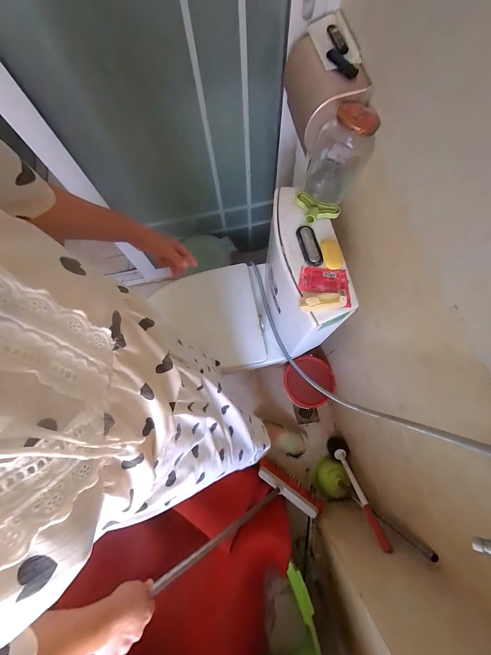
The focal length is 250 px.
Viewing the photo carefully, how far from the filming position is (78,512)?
174 mm

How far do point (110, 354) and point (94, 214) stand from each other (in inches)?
12.90

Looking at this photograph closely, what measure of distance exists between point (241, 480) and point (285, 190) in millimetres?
1058

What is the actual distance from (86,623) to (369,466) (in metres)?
0.955

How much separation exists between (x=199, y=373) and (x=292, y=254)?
0.331 meters

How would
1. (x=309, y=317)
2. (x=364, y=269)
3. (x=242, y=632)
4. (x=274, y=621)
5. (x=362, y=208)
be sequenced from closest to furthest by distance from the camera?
1. (x=309, y=317)
2. (x=362, y=208)
3. (x=364, y=269)
4. (x=242, y=632)
5. (x=274, y=621)

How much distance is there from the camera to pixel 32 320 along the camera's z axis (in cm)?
16.5

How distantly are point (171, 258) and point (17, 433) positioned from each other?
0.443 metres

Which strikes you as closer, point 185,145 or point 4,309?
point 4,309

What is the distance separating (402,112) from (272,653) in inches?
62.28

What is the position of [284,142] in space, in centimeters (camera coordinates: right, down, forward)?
(12.5, -60.2, 83.0)

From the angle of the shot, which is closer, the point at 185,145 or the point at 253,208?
the point at 185,145

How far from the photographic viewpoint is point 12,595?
14.2cm

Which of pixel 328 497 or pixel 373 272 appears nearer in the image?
pixel 373 272

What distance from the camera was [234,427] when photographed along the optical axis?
63.1 cm

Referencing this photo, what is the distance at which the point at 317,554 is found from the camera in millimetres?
1080

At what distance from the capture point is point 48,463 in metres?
0.162

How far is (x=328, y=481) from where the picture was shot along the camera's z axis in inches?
44.29

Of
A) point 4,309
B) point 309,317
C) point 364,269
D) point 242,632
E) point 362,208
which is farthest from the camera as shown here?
point 242,632

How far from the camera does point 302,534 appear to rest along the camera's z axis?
1.131m

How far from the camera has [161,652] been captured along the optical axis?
0.766 m

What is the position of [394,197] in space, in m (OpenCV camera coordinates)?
(0.338, -0.294, 0.578)

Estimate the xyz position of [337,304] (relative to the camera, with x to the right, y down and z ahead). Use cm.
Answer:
(19.2, -4.8, 52.9)
